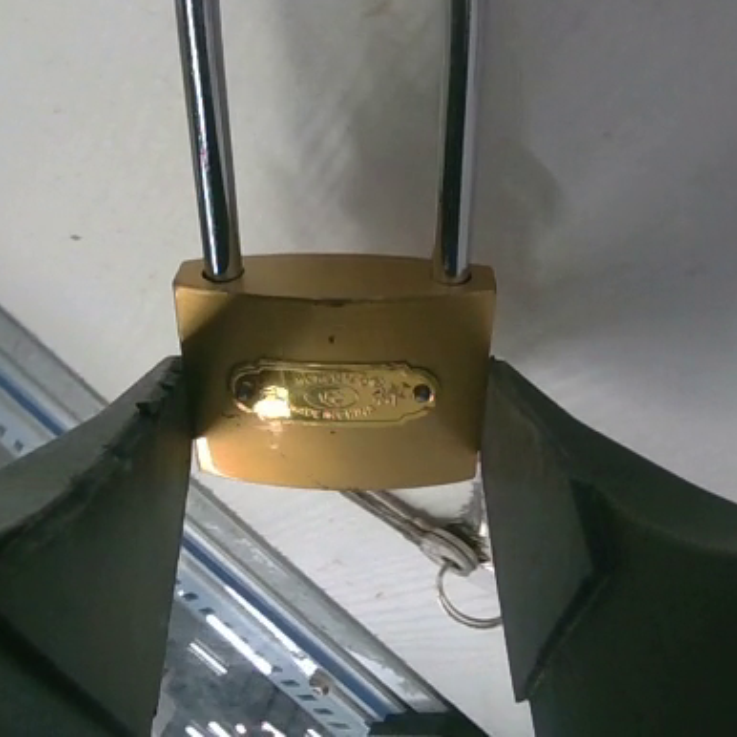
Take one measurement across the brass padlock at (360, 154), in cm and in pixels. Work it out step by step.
Physical span: about 4.5 cm
Opposite edges: (193, 154), (472, 154)
Span in pixels = 472 - 193 = 279 px
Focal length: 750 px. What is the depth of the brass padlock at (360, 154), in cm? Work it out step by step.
Depth = focal length * physical span / span in pixels = 750 * 4.5 / 279 = 12.1 cm
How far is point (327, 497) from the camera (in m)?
0.229
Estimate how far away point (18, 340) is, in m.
0.277
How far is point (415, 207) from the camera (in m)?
0.145
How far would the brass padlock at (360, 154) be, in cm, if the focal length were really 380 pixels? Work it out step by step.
Depth = focal length * physical span / span in pixels = 380 * 4.5 / 279 = 6.1 cm
